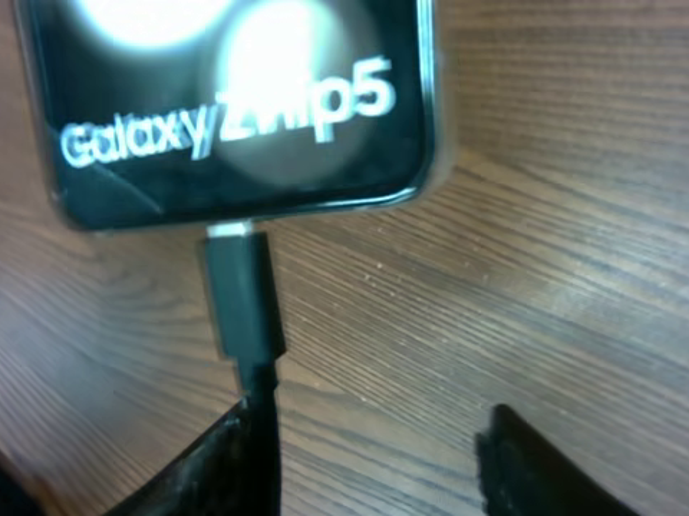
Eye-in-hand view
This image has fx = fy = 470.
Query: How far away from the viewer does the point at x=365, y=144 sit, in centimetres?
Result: Depth: 5.9 cm.
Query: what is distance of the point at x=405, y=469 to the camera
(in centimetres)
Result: 26.0 cm.
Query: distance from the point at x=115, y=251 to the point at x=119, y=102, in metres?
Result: About 0.361 m apart.
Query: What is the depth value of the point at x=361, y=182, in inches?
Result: Looks like 2.4 in.
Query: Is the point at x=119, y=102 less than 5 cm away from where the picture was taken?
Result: No.
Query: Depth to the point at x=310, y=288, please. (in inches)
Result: Its depth is about 12.0 in.
